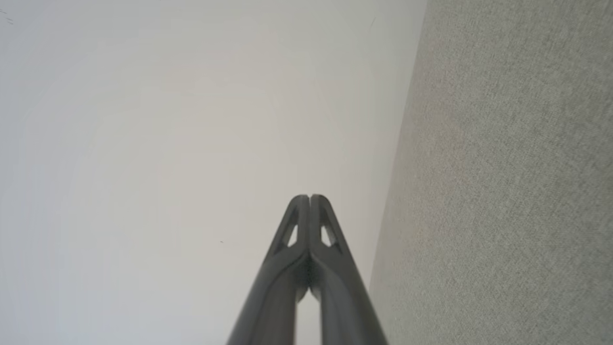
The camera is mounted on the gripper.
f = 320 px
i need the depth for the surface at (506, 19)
19.0 centimeters.
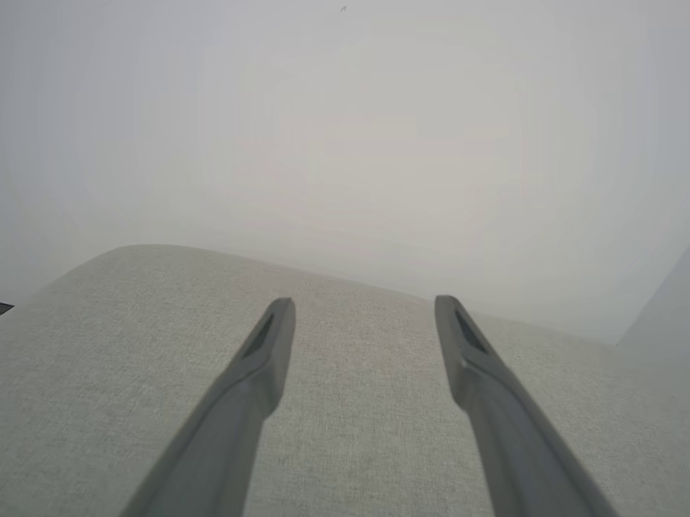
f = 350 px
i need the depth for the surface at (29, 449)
21.8 centimeters.
